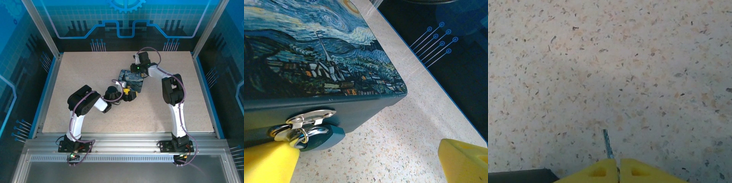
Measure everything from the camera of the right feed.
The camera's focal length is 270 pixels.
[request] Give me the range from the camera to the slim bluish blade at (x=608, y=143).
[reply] 16 cm.
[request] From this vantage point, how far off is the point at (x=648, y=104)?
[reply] 16 cm.
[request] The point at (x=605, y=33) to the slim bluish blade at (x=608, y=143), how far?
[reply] 7 cm.
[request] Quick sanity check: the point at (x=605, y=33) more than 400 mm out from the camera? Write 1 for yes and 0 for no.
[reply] 0
